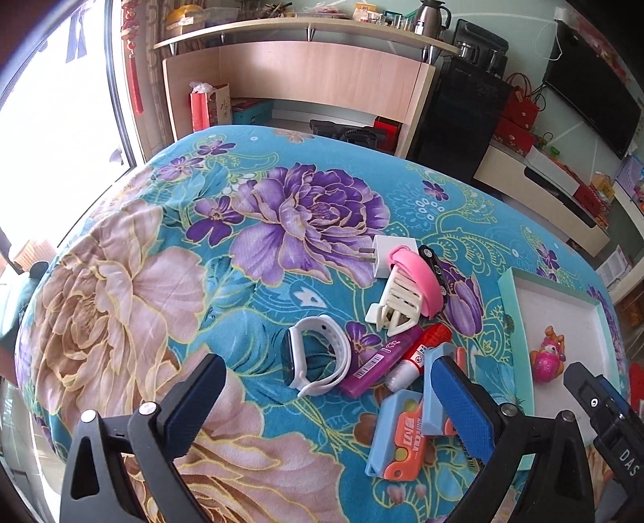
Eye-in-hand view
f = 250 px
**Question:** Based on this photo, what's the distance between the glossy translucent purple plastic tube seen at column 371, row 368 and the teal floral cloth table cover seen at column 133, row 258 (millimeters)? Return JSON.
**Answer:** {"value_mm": 260}

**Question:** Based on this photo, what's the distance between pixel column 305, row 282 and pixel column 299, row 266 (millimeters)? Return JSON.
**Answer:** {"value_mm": 20}

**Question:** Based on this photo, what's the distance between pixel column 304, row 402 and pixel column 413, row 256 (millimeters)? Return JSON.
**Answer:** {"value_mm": 138}

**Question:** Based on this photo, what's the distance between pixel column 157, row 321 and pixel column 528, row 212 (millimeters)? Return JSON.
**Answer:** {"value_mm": 1775}

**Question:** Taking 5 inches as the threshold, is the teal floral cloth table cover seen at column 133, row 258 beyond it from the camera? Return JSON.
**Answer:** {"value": true}

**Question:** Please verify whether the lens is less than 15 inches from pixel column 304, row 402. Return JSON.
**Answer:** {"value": true}

